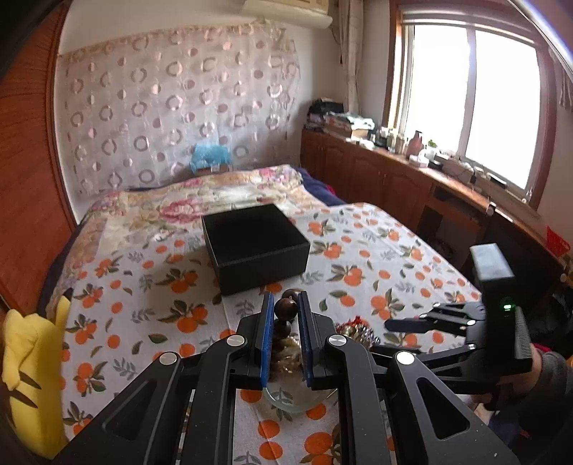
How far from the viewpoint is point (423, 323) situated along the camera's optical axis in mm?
200

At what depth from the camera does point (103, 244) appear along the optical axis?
2.315 feet

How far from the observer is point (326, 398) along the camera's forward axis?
18.2 cm

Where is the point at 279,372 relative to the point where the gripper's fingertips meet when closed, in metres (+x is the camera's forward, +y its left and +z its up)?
(0.074, 0.007, -0.102)

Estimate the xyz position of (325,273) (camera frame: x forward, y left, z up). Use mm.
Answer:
(335, -61, -46)

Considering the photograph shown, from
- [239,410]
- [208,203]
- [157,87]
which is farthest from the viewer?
[157,87]

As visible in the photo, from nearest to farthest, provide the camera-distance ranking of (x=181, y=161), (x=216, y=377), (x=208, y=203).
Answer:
(x=216, y=377) < (x=208, y=203) < (x=181, y=161)

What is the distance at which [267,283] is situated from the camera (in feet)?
1.003

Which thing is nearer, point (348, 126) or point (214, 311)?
point (214, 311)

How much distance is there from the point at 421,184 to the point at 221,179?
129.1cm

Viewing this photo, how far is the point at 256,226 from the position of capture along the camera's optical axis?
38.4 cm

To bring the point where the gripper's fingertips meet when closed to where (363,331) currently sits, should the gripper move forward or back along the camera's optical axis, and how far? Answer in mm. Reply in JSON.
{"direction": "forward", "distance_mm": 86}

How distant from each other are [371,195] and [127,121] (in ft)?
7.091

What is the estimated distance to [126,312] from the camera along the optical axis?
233 millimetres

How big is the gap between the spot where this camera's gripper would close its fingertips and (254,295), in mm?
168

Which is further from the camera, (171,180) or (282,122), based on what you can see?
(282,122)

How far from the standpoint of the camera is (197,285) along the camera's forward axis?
0.960 feet

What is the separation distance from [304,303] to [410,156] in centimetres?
154.1

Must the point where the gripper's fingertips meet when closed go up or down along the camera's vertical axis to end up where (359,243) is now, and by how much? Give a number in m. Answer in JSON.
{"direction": "up", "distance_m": 0.036}

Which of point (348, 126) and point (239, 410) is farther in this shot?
point (348, 126)

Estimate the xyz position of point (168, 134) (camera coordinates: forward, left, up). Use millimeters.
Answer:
(1589, 1055, 978)

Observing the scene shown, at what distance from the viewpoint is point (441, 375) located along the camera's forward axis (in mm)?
123

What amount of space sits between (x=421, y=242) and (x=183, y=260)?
47.8 centimetres

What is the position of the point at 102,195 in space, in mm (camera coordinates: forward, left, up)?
(1485, 1704, 451)

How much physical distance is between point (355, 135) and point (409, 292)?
67.26 inches

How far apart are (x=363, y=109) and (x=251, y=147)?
47.43 inches

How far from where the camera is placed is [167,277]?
0.298 m
